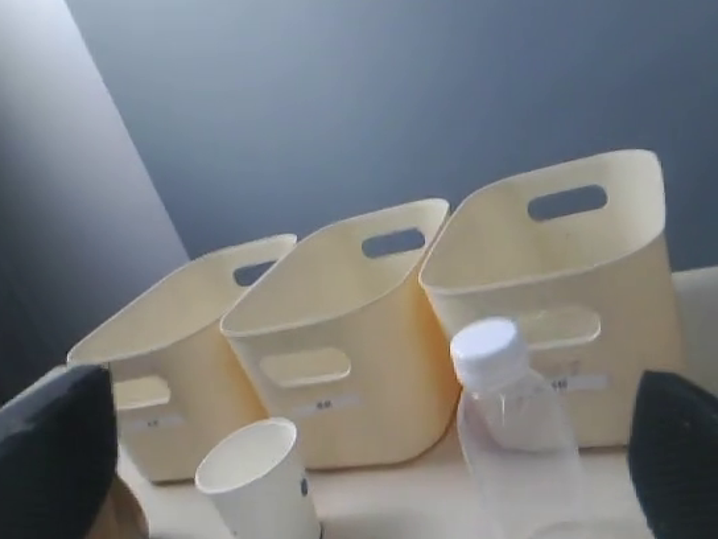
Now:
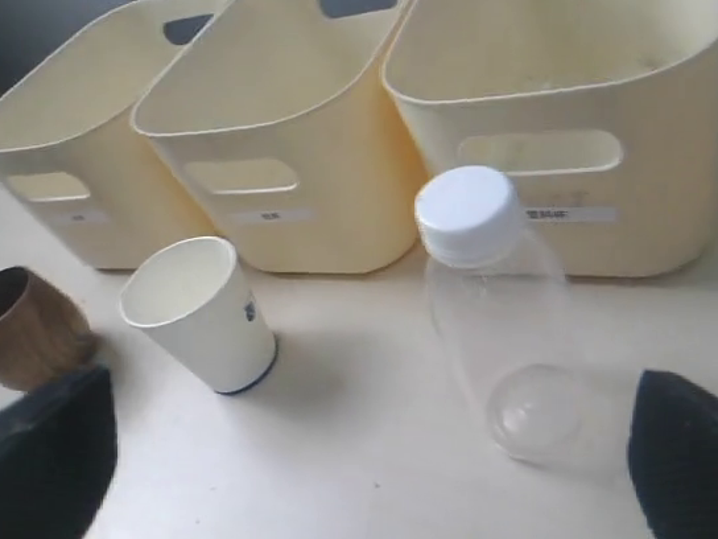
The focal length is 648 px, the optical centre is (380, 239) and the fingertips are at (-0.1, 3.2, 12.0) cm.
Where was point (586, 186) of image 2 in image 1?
[578, 356]
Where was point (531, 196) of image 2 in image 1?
[538, 366]
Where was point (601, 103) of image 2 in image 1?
[581, 285]
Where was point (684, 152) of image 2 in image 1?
[649, 324]
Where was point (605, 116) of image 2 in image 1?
[585, 296]
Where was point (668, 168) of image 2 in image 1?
[639, 337]
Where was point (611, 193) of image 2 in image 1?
[598, 361]
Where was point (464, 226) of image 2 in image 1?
[486, 351]
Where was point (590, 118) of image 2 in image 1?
[574, 298]
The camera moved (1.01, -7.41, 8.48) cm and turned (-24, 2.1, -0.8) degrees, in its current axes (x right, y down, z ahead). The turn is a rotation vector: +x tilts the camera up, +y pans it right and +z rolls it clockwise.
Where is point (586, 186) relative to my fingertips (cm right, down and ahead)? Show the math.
In image 1: (578, 356)
Lens distortion: small
With the camera's turn undone = (578, 356) rotated by (24, -2.1, 0.8) degrees = (555, 83)
Shift in y = 83 - 186 = -103 px
Pixels from centre = 83 - 239 = -156 px
Depth = (focal length * move down - pixels from centre * move ahead) / shift = (648 * (-7.41) - (-156) * 8.48) / (-103) = (-4801.68 - (-1322.88)) / (-103) = -3478.8 / (-103) = 33.8 cm
Right of the camera = (x - centre x) * depth / focal length = (586 - 380) * 33.8 / 648 = 10.7 cm
Down from the camera = (y - centre y) * depth / focal length = (186 - 239) * 33.8 / 648 = -2.8 cm
Offset = (right, down, depth) - fingertips = (10.7, -2.8, 33.8) - (-0.1, 3.2, 12.0) = (10.8, -6.0, 21.8) cm
Between the fingers? no
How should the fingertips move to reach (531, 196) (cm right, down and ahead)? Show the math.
In image 1: (538, 366)
Lens distortion: small
With the camera's turn undone = (538, 366) rotated by (24, -2.1, 0.8) degrees = (514, 93)
Shift in y = 93 - 196 = -103 px
Pixels from centre = 93 - 239 = -146 px
Depth = (focal length * move down - pixels from centre * move ahead) / shift = (648 * (-7.41) - (-146) * 8.48) / (-103) = (-4801.68 - (-1238.08)) / (-103) = -3563.6 / (-103) = 34.6 cm
Right of the camera = (x - centre x) * depth / focal length = (531 - 380) * 34.6 / 648 = 8.1 cm
Down from the camera = (y - centre y) * depth / focal length = (196 - 239) * 34.6 / 648 = -2.3 cm
Offset = (right, down, depth) - fingertips = (8.1, -2.3, 34.6) - (-0.1, 3.2, 12.0) = (8.2, -5.5, 22.6) cm
Between the fingers? no
